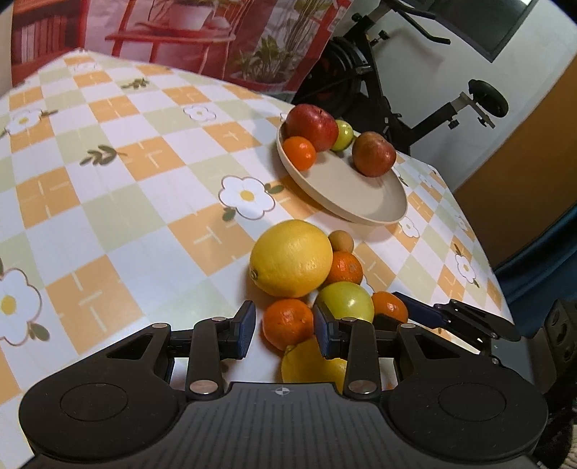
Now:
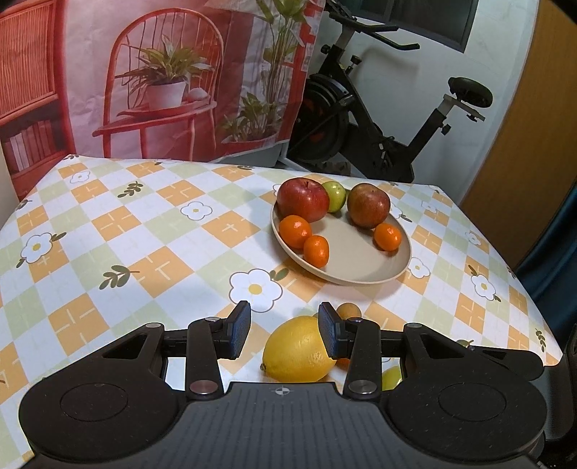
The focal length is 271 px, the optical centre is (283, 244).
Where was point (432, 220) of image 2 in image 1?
[426, 192]
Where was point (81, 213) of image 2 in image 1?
[79, 96]
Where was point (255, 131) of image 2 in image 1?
[265, 74]
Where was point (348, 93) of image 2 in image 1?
[366, 63]
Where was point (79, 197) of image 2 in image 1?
[80, 83]
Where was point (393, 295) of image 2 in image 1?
[383, 242]
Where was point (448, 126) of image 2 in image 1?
[456, 122]
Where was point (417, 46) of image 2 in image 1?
[448, 41]
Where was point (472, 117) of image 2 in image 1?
[483, 122]
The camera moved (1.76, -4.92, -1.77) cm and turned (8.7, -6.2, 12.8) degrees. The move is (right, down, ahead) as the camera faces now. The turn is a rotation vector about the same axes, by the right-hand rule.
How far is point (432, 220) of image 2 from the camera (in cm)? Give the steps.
In image 1: (426, 192)
Lens distortion: too large to triangulate
Depth ≈ 46.3 cm
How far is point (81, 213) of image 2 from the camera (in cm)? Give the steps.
In image 1: (79, 96)
Lens distortion: too large to triangulate
Depth ≈ 30.3 cm
